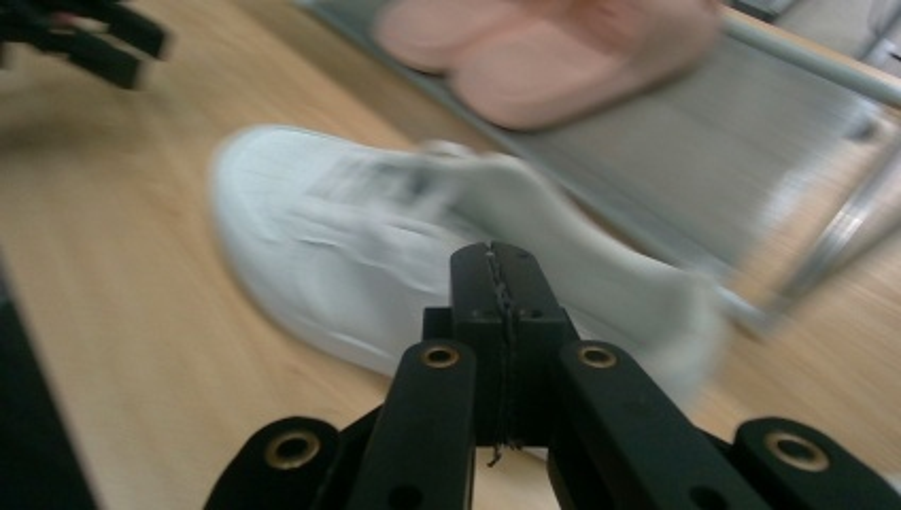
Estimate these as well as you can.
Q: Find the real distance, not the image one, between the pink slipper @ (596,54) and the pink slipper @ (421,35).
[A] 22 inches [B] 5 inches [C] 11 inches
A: B
